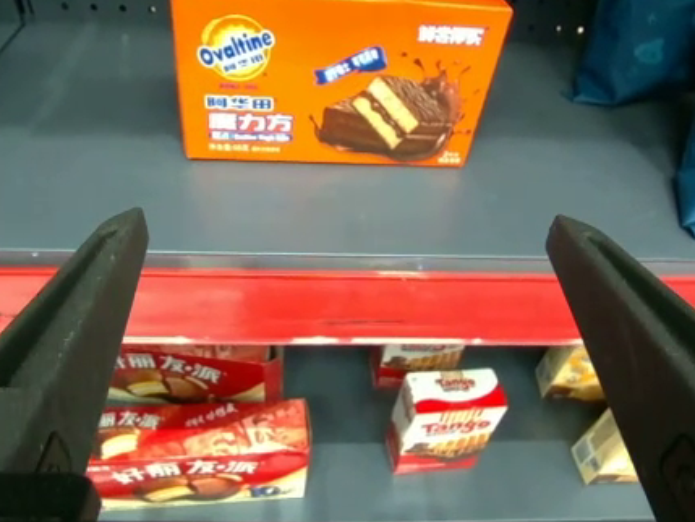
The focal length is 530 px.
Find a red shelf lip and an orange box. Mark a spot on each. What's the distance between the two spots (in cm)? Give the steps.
Red shelf lip: pixel (332, 302), depth ~ 27.8 cm
Orange box: pixel (341, 67), depth ~ 29.1 cm
Difference in the image plane ~ 12.8 cm
Depth difference = 29.1 - 27.8 = 1.3 cm
Straight-line distance = sqrt(difference in the image plane**2 + depth difference**2) = sqrt(12.8**2 + 1.3**2) = 12.9 cm
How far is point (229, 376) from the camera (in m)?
0.592
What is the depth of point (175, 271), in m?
0.269
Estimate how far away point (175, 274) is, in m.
0.268
